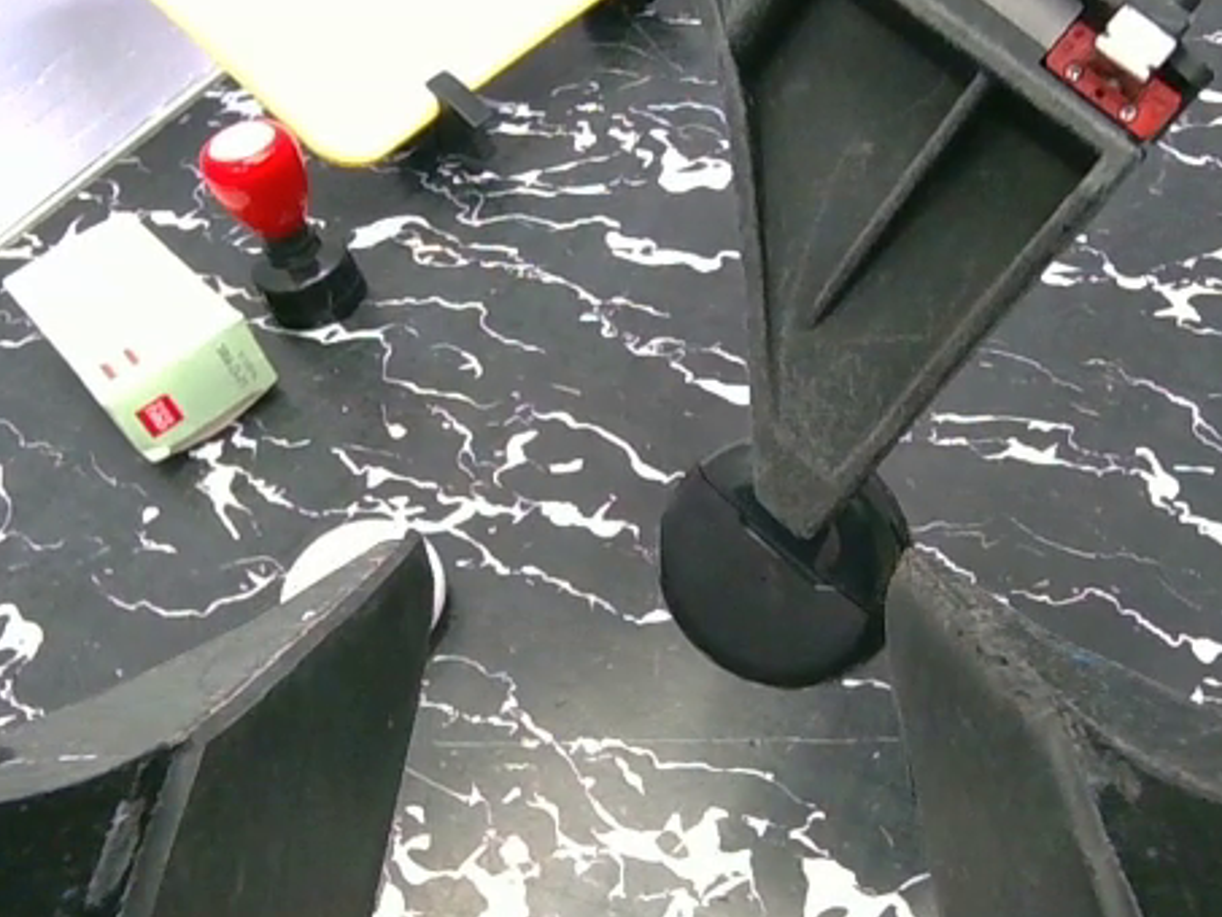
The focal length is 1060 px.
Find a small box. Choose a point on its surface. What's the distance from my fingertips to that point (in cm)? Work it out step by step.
Where the fingertips would meet: at (652, 578), depth ~ 14.9 cm
Small box: at (173, 362), depth ~ 36.5 cm
Forward = object depth - fingertip depth = 36.5 - 14.9 = 21.6 cm
Right of the fingertips ~ -16.9 cm
Down from the fingertips ~ -4.7 cm
Straight-line distance = sqrt(forward**2 + right**2 + down**2) = sqrt(21.6**2 + (-16.9)**2 + (-4.7)**2) = 27.8 cm
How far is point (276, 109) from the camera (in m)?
0.444
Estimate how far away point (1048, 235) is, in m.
0.152
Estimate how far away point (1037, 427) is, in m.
0.343
